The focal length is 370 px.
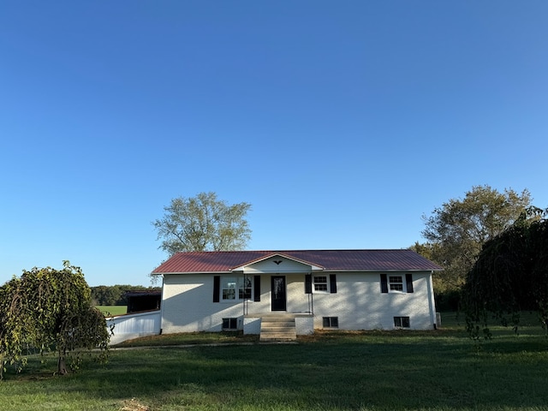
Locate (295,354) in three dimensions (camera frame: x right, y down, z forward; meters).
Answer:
(0.71, 4.86, 12.12)

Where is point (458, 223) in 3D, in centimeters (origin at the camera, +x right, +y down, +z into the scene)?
(1836, 183, 3681)

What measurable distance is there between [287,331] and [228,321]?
14.2 ft

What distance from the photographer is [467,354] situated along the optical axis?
36.1ft

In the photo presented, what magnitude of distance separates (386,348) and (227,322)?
9.17 metres

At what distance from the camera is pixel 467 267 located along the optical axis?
35.8 m

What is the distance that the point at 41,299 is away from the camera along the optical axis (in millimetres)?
9156

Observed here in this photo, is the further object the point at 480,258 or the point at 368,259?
the point at 368,259

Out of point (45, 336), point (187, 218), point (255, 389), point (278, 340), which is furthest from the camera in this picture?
point (187, 218)

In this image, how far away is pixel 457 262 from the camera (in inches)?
1446

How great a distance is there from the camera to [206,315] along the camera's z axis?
63.2ft

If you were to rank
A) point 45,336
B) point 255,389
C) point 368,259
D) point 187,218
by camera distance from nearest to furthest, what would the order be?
point 255,389, point 45,336, point 368,259, point 187,218

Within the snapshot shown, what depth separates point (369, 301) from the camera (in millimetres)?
19359

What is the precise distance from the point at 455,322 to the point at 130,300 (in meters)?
20.3

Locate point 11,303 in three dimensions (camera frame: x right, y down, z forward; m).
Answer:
(-6.24, 2.33, 8.80)

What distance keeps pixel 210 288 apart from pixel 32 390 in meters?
11.6

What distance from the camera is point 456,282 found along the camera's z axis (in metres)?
37.5

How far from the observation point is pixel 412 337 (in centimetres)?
1559

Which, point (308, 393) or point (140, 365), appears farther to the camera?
point (140, 365)

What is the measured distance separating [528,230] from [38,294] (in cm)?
1267

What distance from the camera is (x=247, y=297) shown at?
19.5 m

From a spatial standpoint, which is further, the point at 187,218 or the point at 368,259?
the point at 187,218

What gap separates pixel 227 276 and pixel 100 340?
9.90 meters
